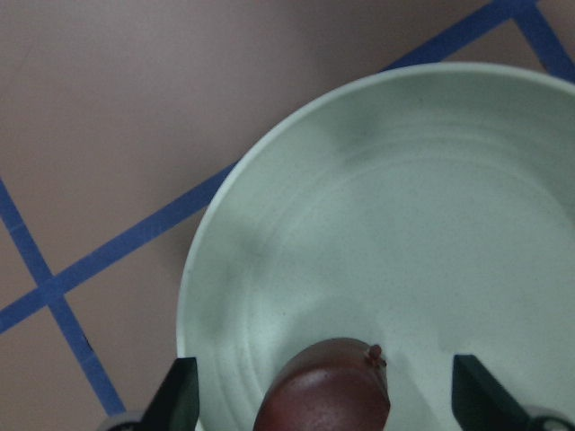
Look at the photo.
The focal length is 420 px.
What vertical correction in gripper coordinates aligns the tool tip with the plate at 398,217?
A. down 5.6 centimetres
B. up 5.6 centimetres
B
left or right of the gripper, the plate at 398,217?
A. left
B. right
B
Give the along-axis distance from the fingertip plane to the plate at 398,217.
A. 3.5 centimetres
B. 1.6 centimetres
B
